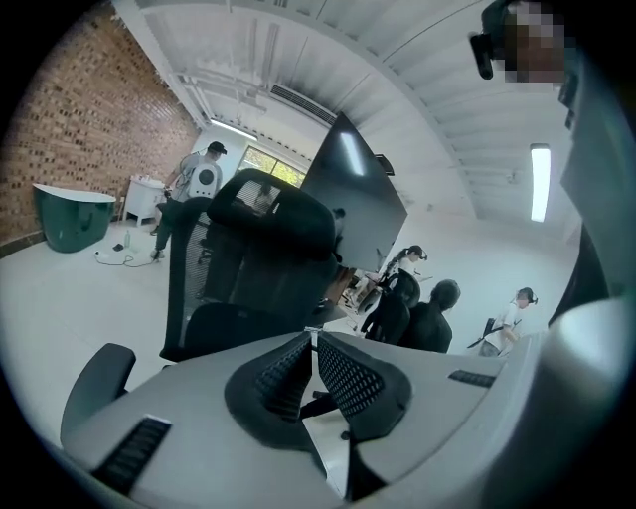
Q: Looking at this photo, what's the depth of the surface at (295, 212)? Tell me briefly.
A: 403 mm, roughly.
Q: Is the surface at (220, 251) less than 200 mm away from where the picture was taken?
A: No
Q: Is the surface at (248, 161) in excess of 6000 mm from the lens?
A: No
